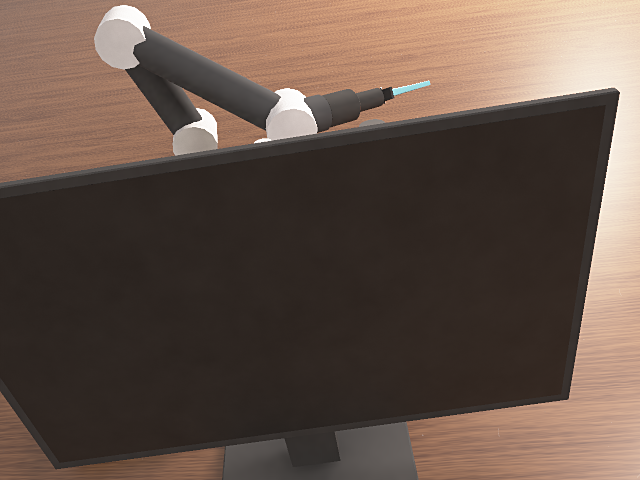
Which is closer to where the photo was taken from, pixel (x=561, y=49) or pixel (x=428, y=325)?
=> pixel (x=428, y=325)
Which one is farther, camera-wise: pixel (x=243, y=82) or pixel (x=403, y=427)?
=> pixel (x=243, y=82)
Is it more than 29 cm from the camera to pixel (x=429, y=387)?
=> yep
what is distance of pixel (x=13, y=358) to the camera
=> 53 cm
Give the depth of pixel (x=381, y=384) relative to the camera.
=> 58 cm
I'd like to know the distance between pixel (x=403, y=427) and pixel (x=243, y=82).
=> 64 cm
